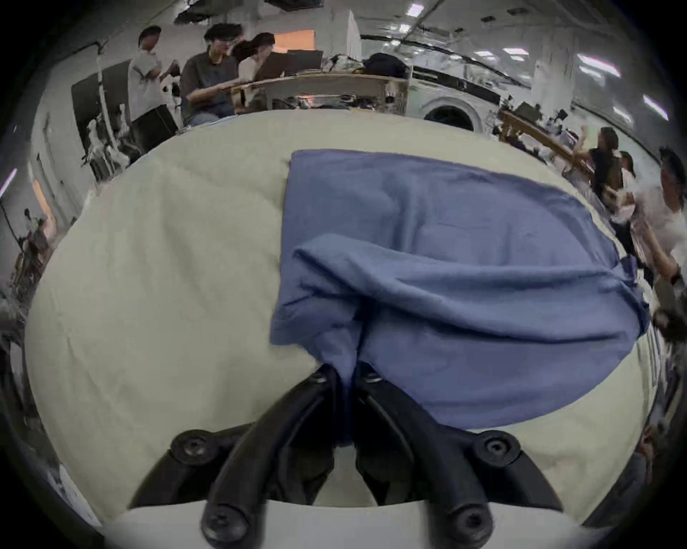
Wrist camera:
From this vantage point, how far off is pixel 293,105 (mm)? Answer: 1334 mm from the camera.
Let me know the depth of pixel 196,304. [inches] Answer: Roughly 4.4 in from the viewpoint.
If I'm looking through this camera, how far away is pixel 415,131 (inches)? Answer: It's 16.3 in away.
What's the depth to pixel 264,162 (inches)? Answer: Roughly 9.2 in.
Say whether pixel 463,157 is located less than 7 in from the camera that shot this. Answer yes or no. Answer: no
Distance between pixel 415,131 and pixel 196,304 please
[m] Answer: Somewhere around 0.565 m.
